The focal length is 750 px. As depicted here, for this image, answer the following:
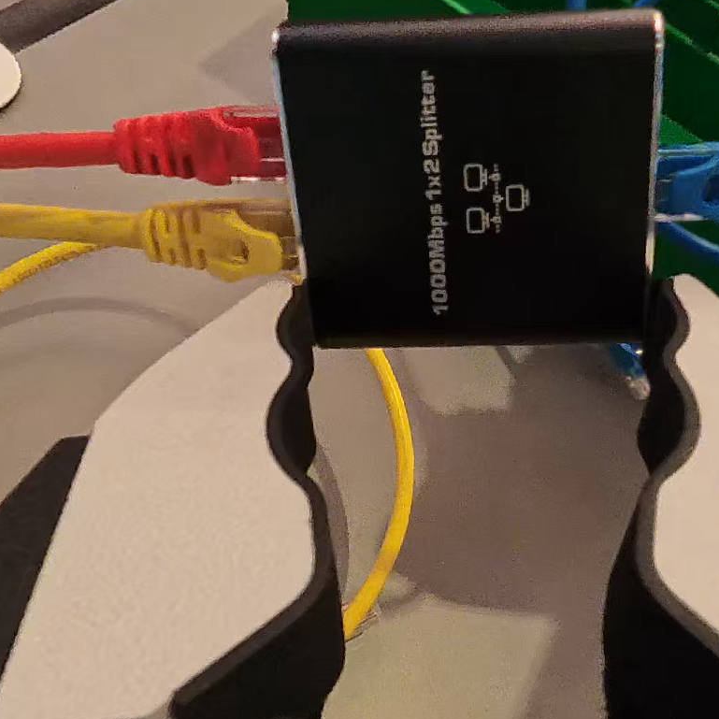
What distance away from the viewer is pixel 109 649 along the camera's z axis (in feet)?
0.237

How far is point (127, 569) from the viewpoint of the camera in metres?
0.079

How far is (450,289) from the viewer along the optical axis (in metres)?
0.122

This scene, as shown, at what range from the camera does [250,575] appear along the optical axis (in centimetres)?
7.7

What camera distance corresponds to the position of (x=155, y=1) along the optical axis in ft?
1.360

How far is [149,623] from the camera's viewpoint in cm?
7.4

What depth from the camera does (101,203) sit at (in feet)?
1.121

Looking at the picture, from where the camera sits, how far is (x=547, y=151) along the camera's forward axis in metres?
0.109
